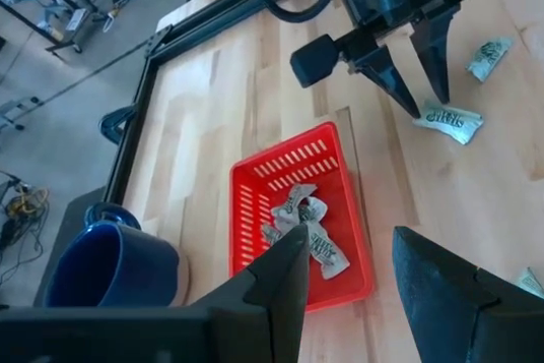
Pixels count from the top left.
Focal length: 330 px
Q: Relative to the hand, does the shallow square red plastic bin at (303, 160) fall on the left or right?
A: Left
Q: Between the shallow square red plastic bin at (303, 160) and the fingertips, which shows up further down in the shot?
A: The fingertips
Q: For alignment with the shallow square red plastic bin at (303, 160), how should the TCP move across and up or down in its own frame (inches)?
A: 1.1 in to the left, 1.2 in down
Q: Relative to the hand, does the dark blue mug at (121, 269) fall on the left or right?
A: Left
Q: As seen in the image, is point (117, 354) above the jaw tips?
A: No
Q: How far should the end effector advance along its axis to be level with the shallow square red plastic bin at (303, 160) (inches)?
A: 8.1 in
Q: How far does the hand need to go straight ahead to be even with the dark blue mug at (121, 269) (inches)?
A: 5.6 in
